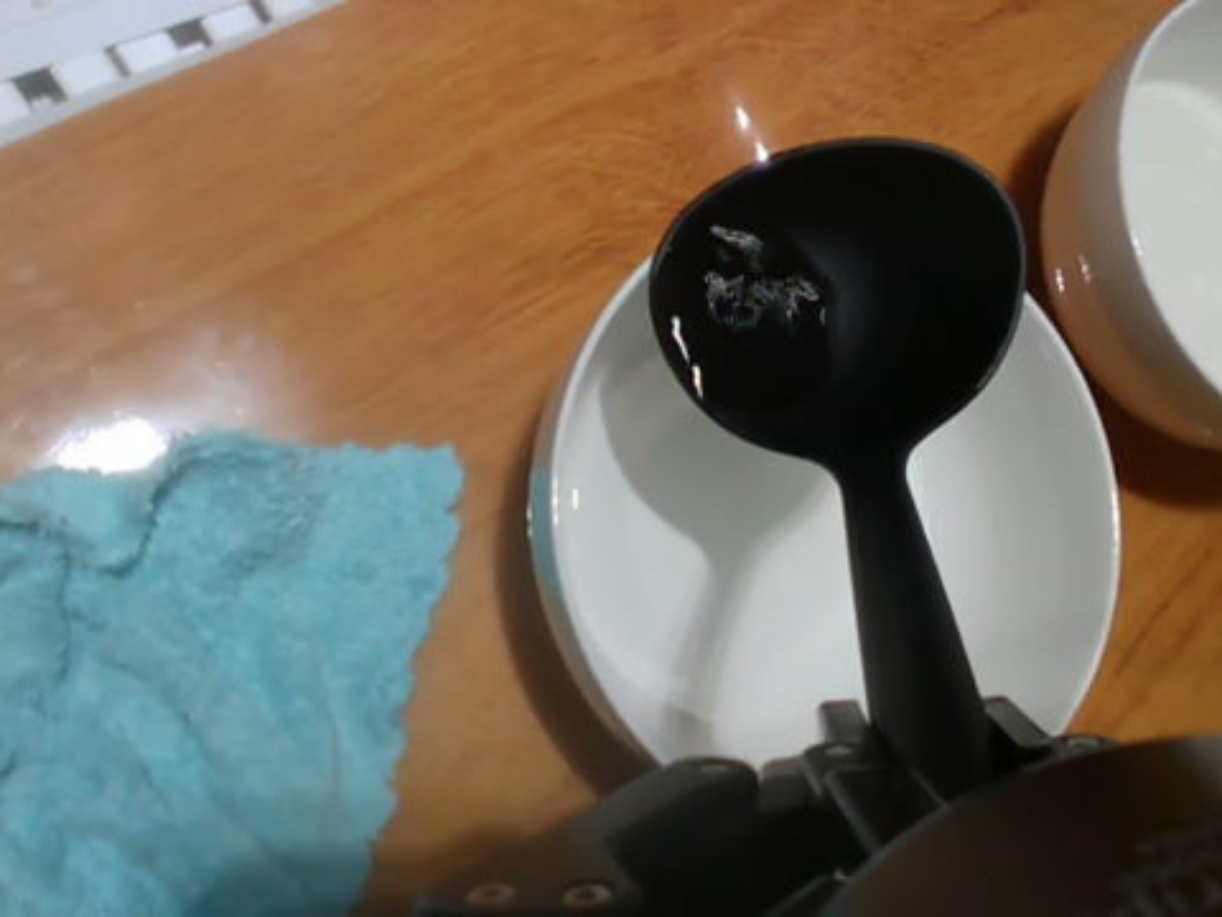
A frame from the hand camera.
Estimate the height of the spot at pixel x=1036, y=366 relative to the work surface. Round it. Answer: 8 centimeters
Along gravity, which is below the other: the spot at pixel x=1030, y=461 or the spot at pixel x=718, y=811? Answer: the spot at pixel x=1030, y=461
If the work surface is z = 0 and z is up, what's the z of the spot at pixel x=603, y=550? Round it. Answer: 2 centimeters
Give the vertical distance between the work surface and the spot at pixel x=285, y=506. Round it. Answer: 2 centimeters
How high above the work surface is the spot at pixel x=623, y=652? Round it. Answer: 2 centimeters
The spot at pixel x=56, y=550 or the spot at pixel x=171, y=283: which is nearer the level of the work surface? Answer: the spot at pixel x=171, y=283
